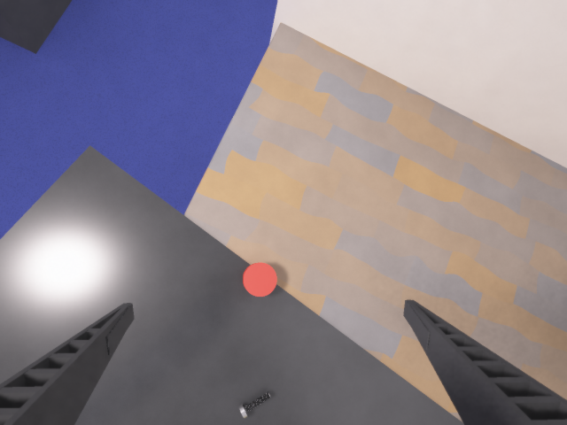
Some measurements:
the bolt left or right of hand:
Left
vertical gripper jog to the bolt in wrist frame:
Down: 10.2 in
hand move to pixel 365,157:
Right: 5.4 in, up: 0.6 in, forward: 14.6 in
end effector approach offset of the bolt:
8.2 in
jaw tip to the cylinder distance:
11.2 in
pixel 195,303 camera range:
16.6 in
